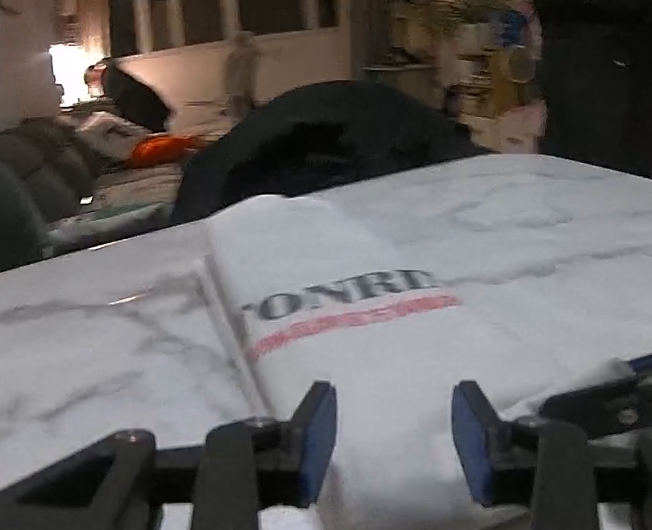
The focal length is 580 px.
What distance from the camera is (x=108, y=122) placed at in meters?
3.398

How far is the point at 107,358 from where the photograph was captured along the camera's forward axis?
334mm

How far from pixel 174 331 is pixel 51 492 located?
28.4 centimetres

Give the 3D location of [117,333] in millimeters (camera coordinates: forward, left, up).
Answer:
(368, 140, -45)

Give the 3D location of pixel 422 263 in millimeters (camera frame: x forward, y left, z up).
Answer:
(406, -68, 1)

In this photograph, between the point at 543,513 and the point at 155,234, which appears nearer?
the point at 543,513

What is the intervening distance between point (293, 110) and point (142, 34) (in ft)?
13.957

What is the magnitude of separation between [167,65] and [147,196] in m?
2.576

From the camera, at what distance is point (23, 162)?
6.659 feet

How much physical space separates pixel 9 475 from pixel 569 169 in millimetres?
610

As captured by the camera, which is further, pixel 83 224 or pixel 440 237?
pixel 83 224

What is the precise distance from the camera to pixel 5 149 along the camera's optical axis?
1.955 meters

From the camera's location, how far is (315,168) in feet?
3.126

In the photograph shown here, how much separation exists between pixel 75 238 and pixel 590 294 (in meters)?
1.170

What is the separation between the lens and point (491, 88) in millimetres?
3272

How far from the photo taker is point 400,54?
465.4 cm

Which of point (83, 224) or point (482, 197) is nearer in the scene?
point (482, 197)

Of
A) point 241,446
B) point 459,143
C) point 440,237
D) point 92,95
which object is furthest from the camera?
point 92,95

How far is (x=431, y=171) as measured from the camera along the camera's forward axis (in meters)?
0.667

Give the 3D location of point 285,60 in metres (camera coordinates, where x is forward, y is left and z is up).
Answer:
(4.865, 0.384, 1.781)

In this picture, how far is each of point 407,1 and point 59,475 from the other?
495.7cm

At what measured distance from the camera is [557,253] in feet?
1.295

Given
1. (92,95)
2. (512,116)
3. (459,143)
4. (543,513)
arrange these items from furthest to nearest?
(92,95) > (512,116) > (459,143) > (543,513)
